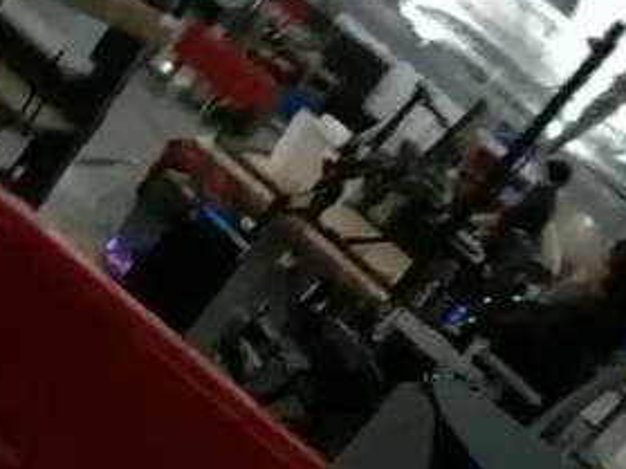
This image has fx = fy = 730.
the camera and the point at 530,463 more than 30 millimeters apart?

Yes

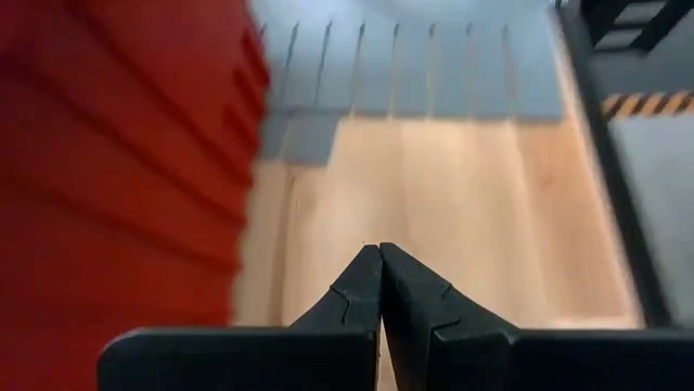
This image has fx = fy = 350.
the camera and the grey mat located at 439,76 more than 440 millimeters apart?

No

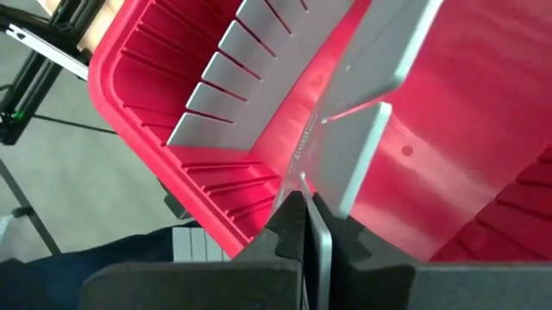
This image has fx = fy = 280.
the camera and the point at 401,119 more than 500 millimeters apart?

No

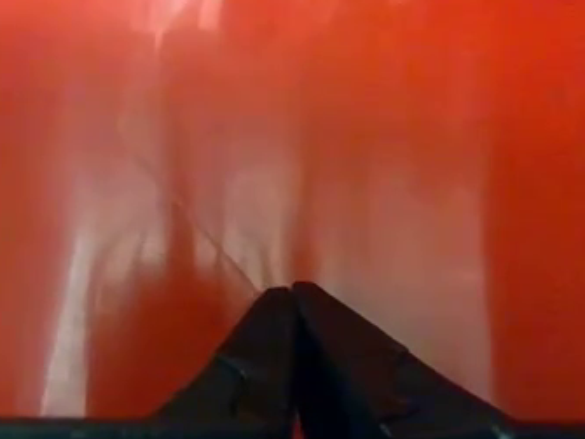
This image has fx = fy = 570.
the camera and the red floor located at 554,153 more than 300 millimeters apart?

No

